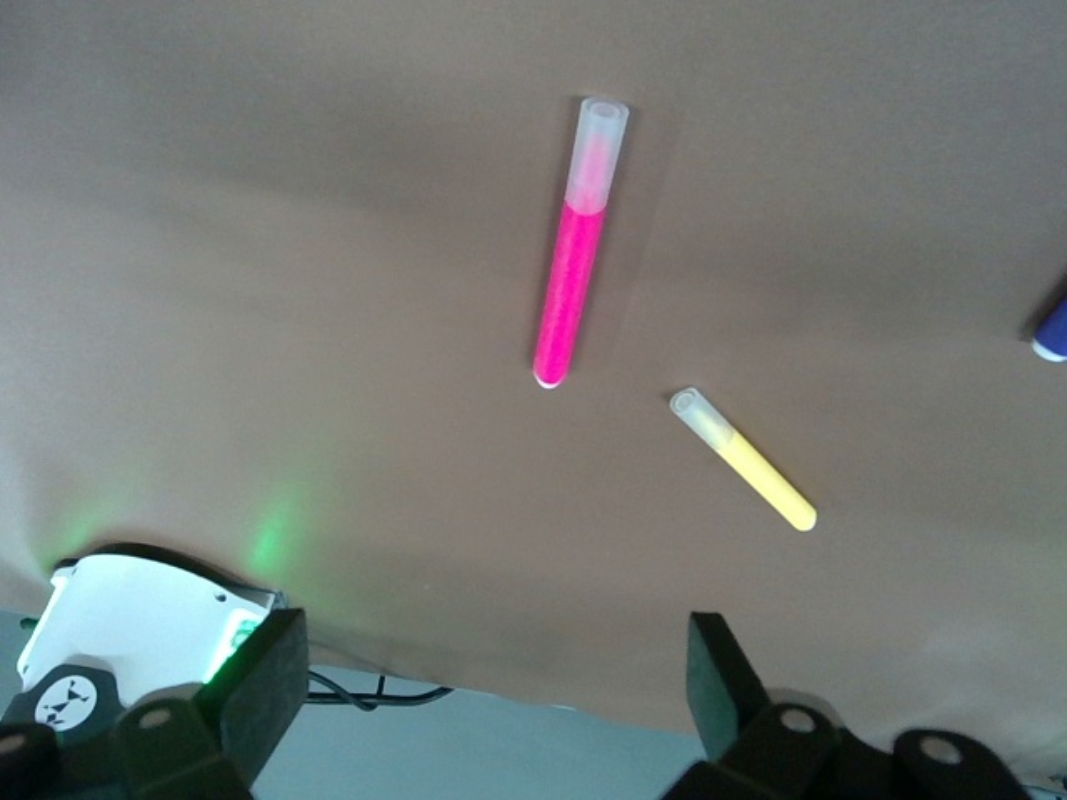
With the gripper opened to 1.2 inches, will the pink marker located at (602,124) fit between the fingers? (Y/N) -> Y
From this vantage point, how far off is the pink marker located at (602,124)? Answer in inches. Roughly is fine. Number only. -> 8
